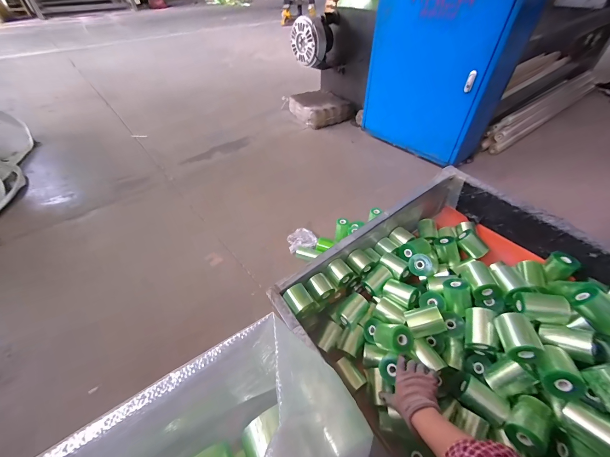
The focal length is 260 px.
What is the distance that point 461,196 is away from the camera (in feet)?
3.107

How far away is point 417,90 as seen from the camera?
4.564 ft

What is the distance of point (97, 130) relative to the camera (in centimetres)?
200.5

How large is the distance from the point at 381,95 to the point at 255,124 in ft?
3.270

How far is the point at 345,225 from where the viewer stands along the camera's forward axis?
1.036m

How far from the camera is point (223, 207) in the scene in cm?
135.6

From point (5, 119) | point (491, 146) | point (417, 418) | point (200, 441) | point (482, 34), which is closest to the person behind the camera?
point (200, 441)

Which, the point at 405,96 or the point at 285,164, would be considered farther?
the point at 285,164

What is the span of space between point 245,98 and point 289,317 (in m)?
2.411

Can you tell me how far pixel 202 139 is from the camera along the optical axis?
6.369 ft

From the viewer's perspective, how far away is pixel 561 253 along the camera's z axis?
76.2 cm

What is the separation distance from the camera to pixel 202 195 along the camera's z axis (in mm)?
1396

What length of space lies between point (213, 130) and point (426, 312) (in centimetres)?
201.9

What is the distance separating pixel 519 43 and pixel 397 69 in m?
0.520

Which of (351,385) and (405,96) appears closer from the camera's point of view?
(351,385)

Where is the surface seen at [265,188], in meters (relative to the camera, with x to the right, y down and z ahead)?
(-0.229, -0.229, 1.522)

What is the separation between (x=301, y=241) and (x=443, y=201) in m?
0.583

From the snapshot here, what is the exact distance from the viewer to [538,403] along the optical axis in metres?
0.544

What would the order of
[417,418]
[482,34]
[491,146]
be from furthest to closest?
[491,146], [482,34], [417,418]

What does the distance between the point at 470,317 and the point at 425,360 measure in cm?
15.5

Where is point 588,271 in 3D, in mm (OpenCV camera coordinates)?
(770, 118, 718)

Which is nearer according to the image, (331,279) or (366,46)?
(331,279)

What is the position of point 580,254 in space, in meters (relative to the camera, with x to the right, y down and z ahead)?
(0.754, 0.072, 0.723)
